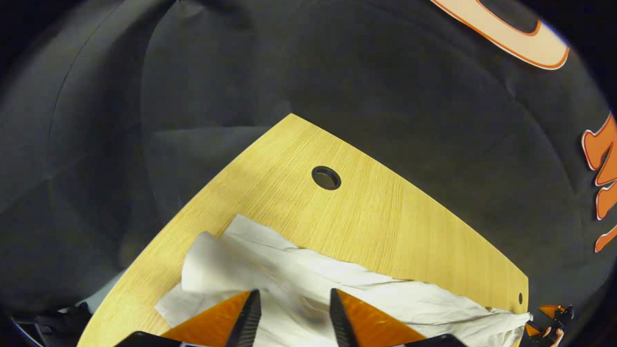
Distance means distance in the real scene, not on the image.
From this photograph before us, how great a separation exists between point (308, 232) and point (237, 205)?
0.347 ft

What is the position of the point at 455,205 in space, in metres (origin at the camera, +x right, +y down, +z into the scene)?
(0.369, 0.075, 0.454)

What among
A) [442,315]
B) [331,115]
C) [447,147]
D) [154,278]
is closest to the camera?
[154,278]

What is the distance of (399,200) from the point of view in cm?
42.6

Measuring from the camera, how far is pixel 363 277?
0.262 m

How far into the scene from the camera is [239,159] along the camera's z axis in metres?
0.343

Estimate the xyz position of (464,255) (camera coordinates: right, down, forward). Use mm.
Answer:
(375, 202, 391)

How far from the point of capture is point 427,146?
390mm

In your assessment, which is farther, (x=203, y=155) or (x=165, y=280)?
(x=203, y=155)

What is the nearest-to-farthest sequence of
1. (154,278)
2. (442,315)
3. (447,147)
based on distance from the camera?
(154,278)
(442,315)
(447,147)

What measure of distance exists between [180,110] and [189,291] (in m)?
0.379

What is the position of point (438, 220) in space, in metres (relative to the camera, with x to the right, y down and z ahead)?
(0.301, 0.113, 0.434)

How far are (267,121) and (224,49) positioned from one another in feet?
0.733

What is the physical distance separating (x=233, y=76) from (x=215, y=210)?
300 millimetres

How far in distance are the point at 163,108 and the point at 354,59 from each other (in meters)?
0.368

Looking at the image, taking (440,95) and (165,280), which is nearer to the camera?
(165,280)

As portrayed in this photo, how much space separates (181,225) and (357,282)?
9.66 inches

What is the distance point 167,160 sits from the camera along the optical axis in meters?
0.432

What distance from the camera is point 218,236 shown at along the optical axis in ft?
0.787

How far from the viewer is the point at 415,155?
423 millimetres

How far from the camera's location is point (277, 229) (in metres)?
0.277

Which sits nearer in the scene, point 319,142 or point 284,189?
point 284,189

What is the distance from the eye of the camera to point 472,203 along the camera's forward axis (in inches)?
16.54
